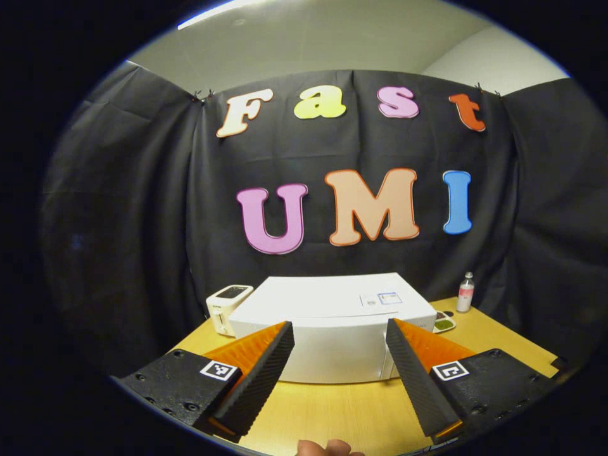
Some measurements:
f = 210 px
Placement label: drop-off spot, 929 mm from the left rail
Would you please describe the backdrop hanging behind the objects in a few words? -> Black curtains with colourful letters
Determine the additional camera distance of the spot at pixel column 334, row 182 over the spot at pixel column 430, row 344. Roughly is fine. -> approx. 604 millimeters
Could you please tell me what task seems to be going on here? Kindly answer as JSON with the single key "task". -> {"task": "a two-fingered gripper is facing a white box-shaped appliance, perhaps about to handle it or open it"}
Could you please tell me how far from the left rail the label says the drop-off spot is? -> The label puts the drop-off spot at 929 mm from the left rail.
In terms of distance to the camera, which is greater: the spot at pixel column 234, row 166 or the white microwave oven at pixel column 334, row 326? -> the spot at pixel column 234, row 166
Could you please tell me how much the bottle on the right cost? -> I'm afraid the photo can't show what the bottle cost.
